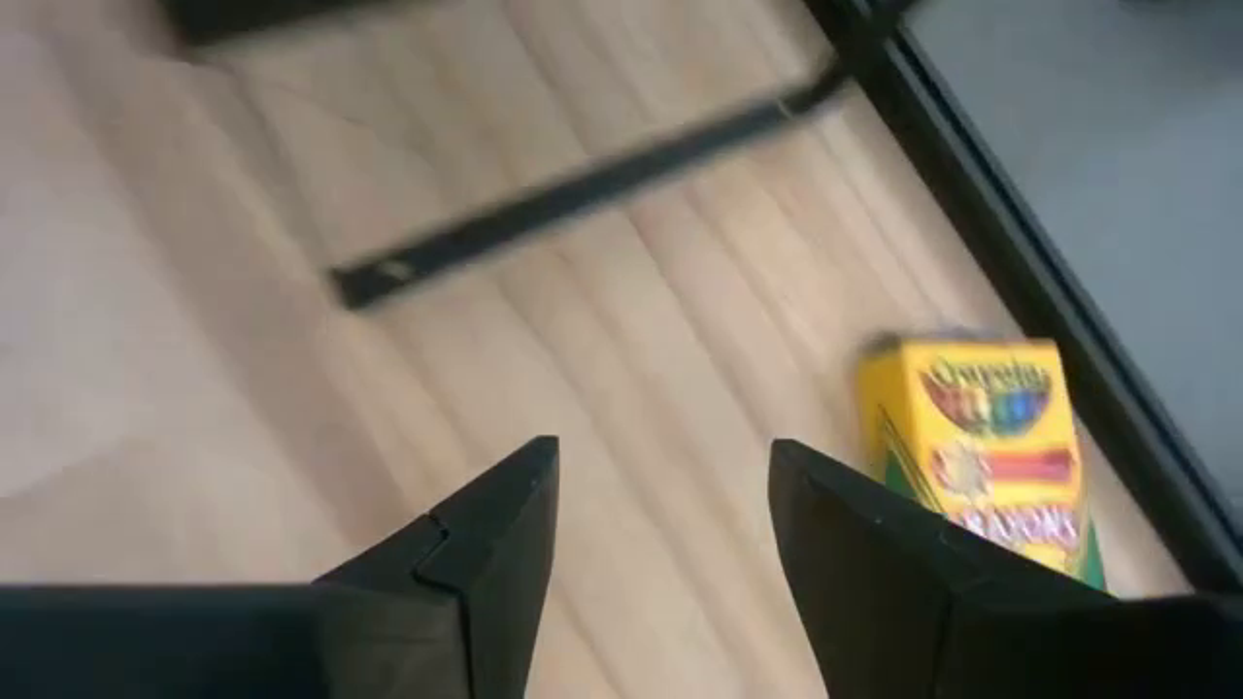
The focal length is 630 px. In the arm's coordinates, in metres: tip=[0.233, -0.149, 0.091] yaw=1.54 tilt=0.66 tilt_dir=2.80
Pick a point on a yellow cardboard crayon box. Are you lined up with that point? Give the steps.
Yellow cardboard crayon box: pixel (964, 400)
Where the gripper would land if lowered vertically: (574, 491)
Offset right in the image ≈ 0.136 m
Offset up in the image ≈ 0.032 m
Image right, in the arm's axes = (cos(yaw), sin(yaw)) = (cos(1.54), sin(1.54)) = (0.031, 1.000)
Image up, in the arm's axes = (-sin(yaw), cos(yaw)) = (-1.000, 0.031)
Move = offset right · image right + offset up · image up = 0.136 · (0.031, 1.000) + 0.032 · (-1.000, 0.031) = (-0.028, 0.137) m
Goal = tip + move = (0.233, -0.149) + (-0.028, 0.137) = (0.205, -0.012) m
Length of the move = √((-0.028)² + 0.137²) = 0.140 m
Lined up (within 0.02 m)? 0.140 ≥ 0.02, so no
